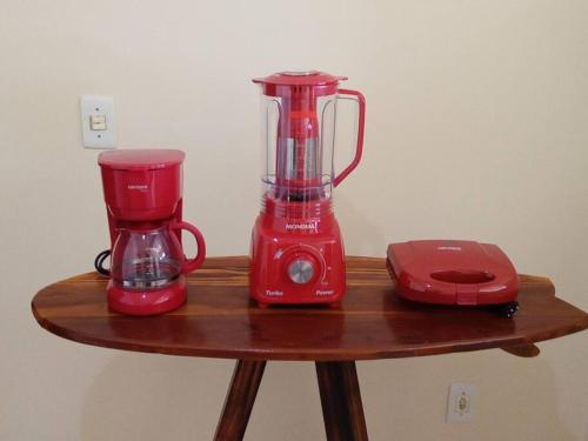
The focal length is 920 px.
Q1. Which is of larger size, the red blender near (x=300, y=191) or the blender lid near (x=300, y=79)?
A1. the red blender

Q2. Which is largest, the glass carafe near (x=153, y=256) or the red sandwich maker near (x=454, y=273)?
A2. the red sandwich maker

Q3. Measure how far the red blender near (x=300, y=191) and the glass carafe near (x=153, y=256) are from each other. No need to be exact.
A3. 1 ft

